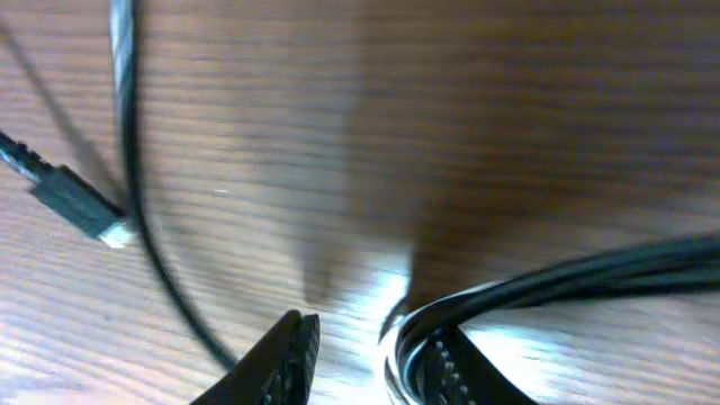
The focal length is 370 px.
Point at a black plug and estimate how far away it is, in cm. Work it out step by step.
Pixel: (61, 190)
Edges: (50, 207), (74, 173)
Size in pixels = √((74 - 50)² + (207 - 173)²) = 42 px
Real size ≈ 1.2 cm
Distance = focal length × real size / size in pixels = 370 × 1.2 / 42 = 10.6 cm
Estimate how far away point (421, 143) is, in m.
0.077
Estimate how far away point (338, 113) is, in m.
0.079
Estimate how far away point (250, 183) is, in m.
0.092
